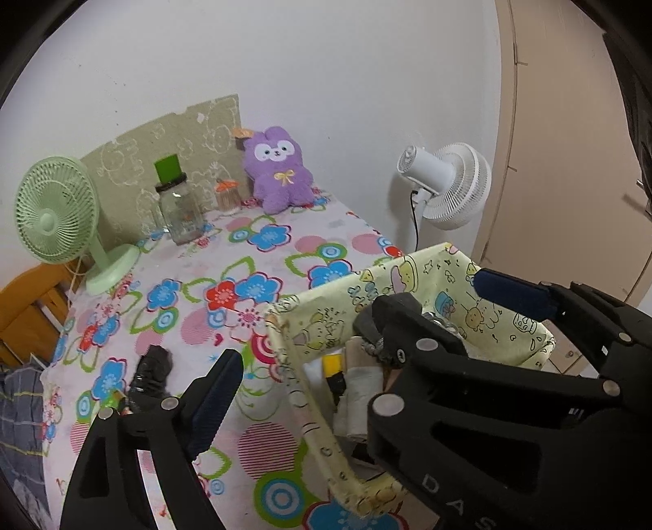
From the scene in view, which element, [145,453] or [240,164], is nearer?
[145,453]

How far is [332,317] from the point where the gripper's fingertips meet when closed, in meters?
0.089

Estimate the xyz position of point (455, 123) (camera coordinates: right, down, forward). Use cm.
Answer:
(48.9, -62.3, 73.2)

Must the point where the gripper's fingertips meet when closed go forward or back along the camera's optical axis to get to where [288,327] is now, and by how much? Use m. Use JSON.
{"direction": "forward", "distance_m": 0.072}

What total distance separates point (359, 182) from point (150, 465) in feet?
2.722

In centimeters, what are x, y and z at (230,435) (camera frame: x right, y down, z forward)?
(-9.7, 14.8, 20.1)

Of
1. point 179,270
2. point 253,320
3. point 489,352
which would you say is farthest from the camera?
point 179,270

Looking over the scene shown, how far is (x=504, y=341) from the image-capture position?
0.187m

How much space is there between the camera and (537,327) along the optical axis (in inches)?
6.00

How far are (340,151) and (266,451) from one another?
714 millimetres

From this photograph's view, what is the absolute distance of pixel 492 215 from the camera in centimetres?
101.9

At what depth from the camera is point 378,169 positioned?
2.437 feet

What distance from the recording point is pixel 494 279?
122 mm

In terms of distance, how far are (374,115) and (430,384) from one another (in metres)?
0.776

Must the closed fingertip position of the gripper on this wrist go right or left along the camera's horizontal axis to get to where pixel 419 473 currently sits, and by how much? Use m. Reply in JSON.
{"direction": "right", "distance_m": 0.020}

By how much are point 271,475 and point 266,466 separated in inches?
0.42

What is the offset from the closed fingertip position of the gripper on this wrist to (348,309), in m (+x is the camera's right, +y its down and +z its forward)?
(0.018, -0.013, 0.091)

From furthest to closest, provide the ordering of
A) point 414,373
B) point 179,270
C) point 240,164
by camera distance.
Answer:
point 240,164
point 179,270
point 414,373

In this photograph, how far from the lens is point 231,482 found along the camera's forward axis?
0.165 metres

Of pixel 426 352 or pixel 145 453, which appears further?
pixel 145 453

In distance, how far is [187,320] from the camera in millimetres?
315

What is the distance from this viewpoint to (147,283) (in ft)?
1.271

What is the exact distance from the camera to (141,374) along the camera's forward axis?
20.4 cm

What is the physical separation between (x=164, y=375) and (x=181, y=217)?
0.328 meters

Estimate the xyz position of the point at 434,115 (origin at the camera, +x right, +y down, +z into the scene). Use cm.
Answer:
(37.4, -59.8, 68.2)

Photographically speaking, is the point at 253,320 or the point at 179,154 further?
the point at 179,154

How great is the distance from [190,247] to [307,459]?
448mm
